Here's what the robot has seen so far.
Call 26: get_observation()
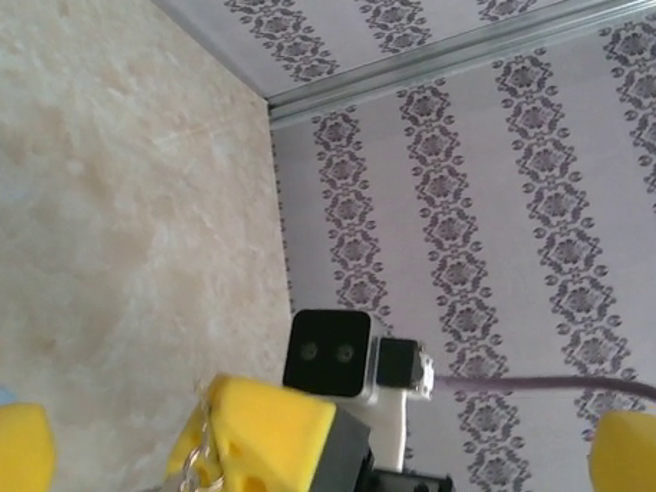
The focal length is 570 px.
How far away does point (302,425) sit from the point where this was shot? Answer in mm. 174
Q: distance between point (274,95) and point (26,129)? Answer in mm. 506
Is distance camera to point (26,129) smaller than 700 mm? Yes.
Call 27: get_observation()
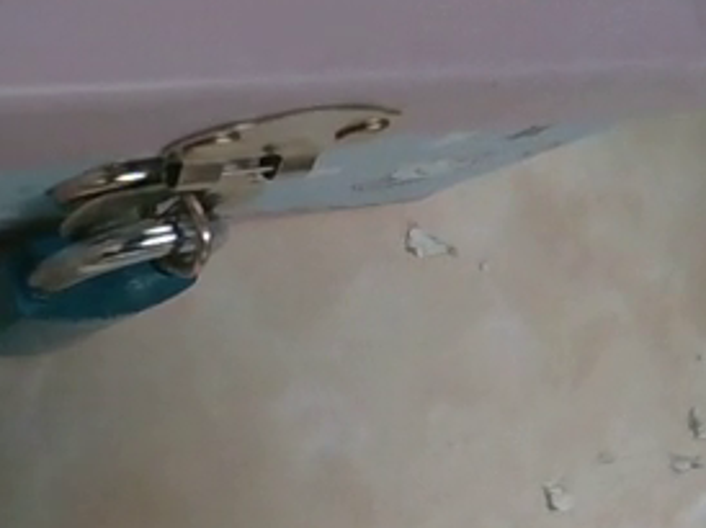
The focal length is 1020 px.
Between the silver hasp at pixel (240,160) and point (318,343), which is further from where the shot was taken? point (318,343)
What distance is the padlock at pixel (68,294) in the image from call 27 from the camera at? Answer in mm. 110
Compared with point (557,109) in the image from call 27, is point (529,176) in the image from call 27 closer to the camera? No.
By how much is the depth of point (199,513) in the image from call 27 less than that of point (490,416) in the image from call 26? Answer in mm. 538
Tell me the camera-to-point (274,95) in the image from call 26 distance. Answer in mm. 834
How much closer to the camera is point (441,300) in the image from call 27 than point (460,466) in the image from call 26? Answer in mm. 502
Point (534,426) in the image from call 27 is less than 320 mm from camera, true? Yes.
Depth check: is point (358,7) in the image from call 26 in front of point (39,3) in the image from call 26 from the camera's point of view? No.
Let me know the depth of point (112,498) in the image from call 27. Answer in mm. 137
